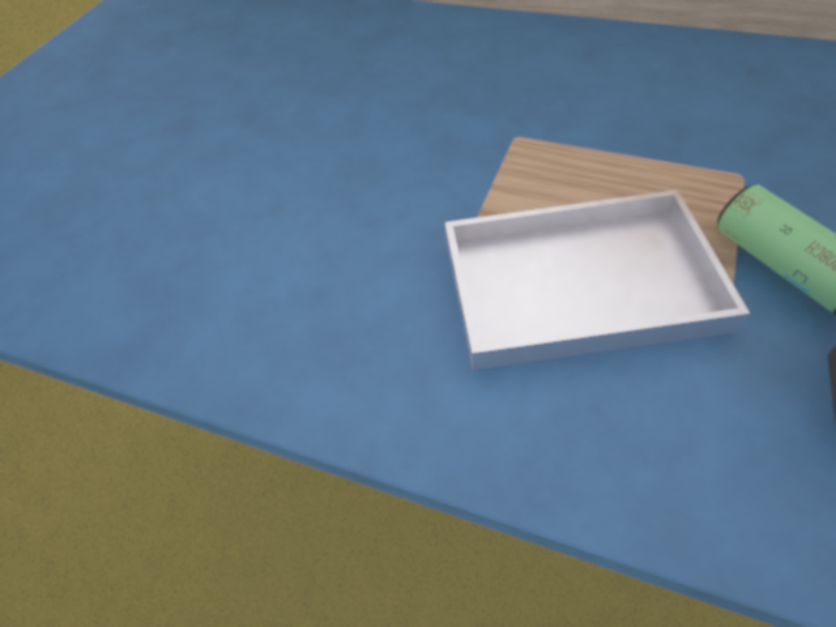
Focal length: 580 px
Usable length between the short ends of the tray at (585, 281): 22.3 centimetres
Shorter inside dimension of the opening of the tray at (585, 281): 14.5 centimetres
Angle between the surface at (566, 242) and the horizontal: 0°
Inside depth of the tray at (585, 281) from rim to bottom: 2.2 centimetres
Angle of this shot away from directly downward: 37°
